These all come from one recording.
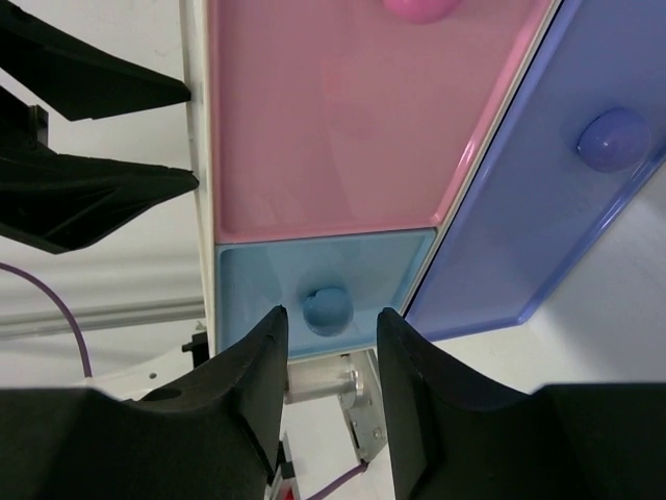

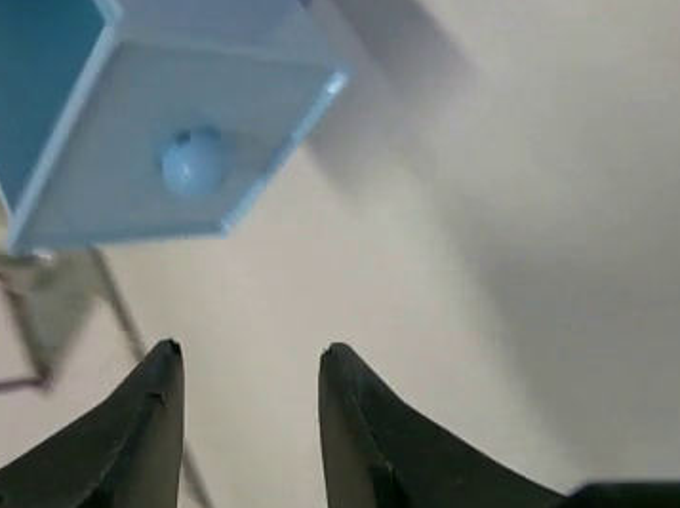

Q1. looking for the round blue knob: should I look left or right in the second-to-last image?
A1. right

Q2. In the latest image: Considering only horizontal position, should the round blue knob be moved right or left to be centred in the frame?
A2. right

